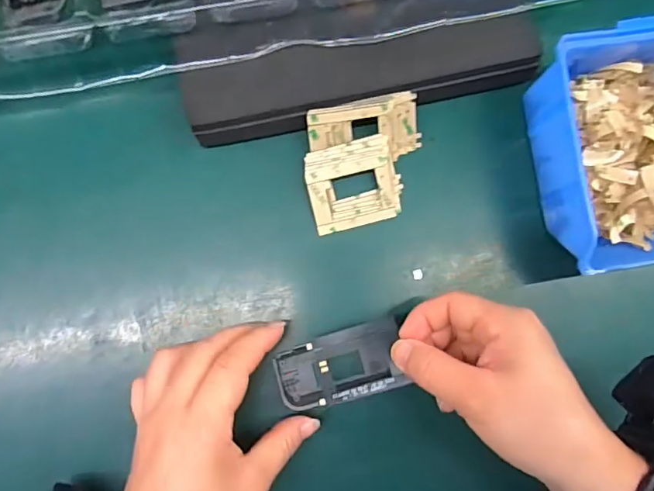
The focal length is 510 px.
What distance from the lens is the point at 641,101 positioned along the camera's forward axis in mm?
305

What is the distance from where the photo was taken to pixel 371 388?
28.7cm

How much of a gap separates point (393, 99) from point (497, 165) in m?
0.100

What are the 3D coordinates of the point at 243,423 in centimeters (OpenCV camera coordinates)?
(-5.1, 11.1, 30.9)

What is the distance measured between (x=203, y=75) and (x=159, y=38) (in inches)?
1.34

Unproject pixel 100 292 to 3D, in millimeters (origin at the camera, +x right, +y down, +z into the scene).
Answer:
(-143, 31, 323)

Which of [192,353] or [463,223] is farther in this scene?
[463,223]

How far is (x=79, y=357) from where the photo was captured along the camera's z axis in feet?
1.038

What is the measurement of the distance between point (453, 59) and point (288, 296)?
0.586 feet

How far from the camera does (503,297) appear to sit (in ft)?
1.088

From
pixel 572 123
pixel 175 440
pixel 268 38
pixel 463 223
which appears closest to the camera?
pixel 175 440

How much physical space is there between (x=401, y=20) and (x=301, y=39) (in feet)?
0.200

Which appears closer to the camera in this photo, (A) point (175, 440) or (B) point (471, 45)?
(A) point (175, 440)

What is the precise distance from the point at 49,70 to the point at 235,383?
0.207m

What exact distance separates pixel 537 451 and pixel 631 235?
161 millimetres

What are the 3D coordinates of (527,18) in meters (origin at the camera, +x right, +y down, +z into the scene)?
(0.124, -0.139, 0.315)

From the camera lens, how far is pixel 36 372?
314 mm

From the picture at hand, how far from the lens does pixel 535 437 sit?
0.750 feet

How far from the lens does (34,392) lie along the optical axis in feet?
1.028

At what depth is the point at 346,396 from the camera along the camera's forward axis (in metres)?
0.290

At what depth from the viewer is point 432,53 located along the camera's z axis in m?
0.308

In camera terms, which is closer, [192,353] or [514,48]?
[192,353]

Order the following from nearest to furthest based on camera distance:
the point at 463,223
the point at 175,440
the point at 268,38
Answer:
1. the point at 175,440
2. the point at 268,38
3. the point at 463,223
